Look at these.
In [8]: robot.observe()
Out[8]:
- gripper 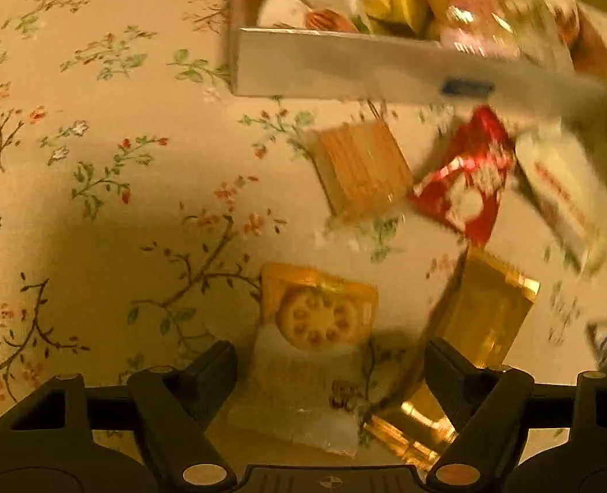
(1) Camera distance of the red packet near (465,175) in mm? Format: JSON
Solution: {"value_mm": 184}
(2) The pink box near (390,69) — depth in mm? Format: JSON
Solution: {"value_mm": 200}
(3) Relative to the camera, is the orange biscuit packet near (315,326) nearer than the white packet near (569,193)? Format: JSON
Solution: {"value": true}
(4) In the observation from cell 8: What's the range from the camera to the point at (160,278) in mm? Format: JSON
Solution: {"value_mm": 170}
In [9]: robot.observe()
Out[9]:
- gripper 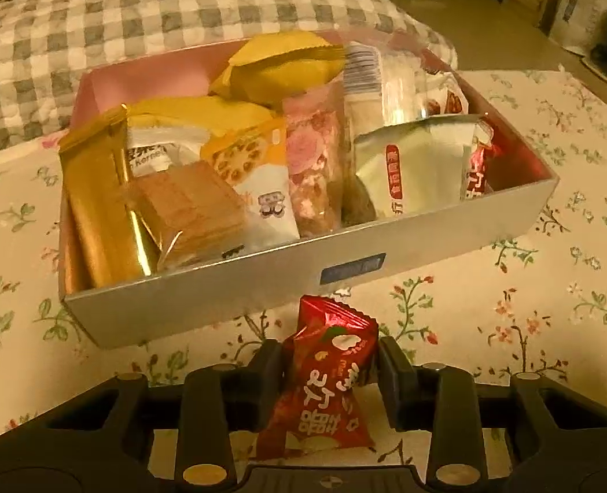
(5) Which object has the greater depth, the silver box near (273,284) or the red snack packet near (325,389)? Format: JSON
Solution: {"value": "silver box"}
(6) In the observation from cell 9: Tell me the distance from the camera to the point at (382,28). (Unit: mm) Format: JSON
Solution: {"value_mm": 340}
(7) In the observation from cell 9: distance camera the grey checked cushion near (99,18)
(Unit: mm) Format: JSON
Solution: {"value_mm": 274}
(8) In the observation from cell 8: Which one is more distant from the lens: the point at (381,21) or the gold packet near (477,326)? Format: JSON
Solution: {"value": "point at (381,21)"}
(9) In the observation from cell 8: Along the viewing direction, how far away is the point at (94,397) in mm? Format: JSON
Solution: {"value_mm": 85}
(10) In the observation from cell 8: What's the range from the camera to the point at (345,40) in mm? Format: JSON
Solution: {"value_mm": 181}
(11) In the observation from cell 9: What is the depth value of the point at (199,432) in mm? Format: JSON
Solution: {"value_mm": 73}
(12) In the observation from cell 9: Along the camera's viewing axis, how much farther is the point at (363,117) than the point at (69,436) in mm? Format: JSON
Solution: {"value_mm": 142}
